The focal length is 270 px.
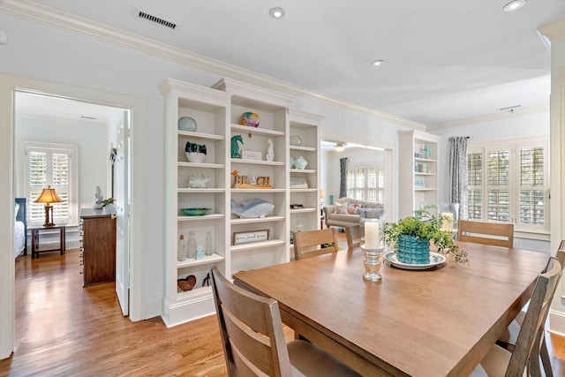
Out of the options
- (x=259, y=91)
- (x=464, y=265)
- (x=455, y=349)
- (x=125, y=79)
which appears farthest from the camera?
(x=259, y=91)

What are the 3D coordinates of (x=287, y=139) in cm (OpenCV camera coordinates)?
(6, -59, 327)

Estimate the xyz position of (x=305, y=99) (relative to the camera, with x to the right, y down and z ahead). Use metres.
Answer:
(0.32, -1.26, 3.87)

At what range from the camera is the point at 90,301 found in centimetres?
303

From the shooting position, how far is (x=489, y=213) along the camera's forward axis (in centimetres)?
517

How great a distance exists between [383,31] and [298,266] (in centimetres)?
213

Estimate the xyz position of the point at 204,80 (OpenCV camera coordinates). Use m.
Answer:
(-0.85, -1.17, 2.97)

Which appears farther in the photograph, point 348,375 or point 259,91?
point 259,91

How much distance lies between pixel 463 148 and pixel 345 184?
473 cm

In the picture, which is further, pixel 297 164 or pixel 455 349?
pixel 297 164

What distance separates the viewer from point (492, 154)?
516 centimetres

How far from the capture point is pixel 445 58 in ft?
9.45

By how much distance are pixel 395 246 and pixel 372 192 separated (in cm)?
773

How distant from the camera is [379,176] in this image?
8930 millimetres

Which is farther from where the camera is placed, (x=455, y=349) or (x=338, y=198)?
(x=338, y=198)

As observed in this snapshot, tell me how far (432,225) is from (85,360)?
2.57 meters

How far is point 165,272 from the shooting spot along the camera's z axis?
2.67 metres

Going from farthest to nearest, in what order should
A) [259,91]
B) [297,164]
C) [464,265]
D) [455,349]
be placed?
[297,164], [259,91], [464,265], [455,349]

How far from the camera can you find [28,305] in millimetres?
2895

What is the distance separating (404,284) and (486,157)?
522 centimetres

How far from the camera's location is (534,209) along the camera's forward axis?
4641 millimetres

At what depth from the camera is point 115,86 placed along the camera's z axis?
2449mm

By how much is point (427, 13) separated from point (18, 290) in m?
5.18
